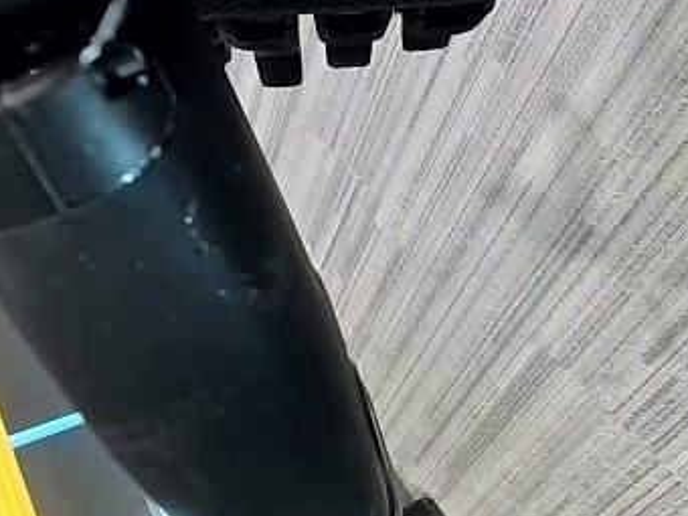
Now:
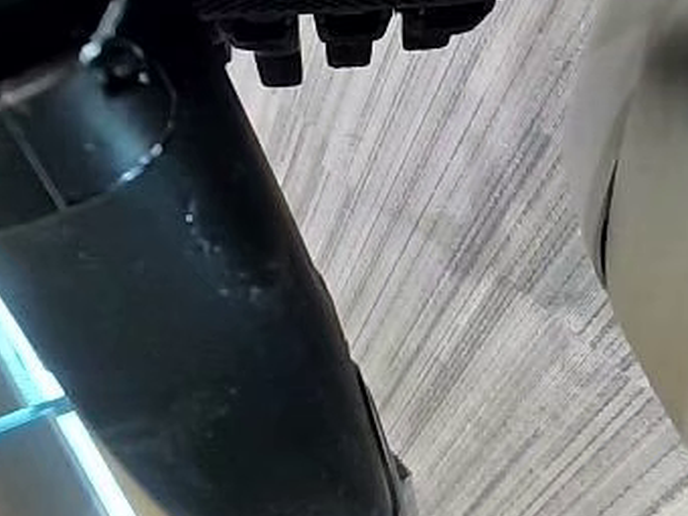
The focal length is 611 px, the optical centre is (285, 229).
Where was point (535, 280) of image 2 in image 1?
[573, 358]
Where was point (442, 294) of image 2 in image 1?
[483, 357]
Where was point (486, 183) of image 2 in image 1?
[531, 261]
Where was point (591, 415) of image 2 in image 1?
[621, 490]
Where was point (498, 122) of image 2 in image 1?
[546, 207]
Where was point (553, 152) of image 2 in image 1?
[597, 243]
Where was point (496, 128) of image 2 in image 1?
[544, 212]
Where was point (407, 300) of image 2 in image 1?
[451, 358]
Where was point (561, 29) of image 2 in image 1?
[610, 130]
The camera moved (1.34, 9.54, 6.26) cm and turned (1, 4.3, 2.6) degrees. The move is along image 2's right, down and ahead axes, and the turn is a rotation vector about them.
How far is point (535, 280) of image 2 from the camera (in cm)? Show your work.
Same point in image 1: (573, 358)
Lens distortion: small
Corrected for the turn = (573, 358) rotated by (-1, -4.3, -2.6) degrees = (525, 353)
Shift in y = 353 − 280 = 73 px
Pixels from centre = 353 − 229 = 124 px
Depth = (focal length × move down − pixels from centre × move ahead) ÷ shift = (611 × 9.54 − 124 × 6.26) ÷ 73 = (5828.94 − 776.24) ÷ 73 = 5052.7 ÷ 73 = 69.2 cm
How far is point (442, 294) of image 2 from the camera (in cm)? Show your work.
Same point in image 1: (483, 357)
Lens distortion: small
Corrected for the turn = (483, 357) rotated by (-1, -4.3, -2.6) degrees = (440, 357)
Shift in y = 357 − 294 = 63 px
Pixels from centre = 357 − 229 = 128 px
Depth = (focal length × move down − pixels from centre × move ahead) ÷ shift = (611 × 9.54 − 128 × 6.26) ÷ 63 = (5828.94 − 801.28) ÷ 63 = 5027.66 ÷ 63 = 79.8 cm
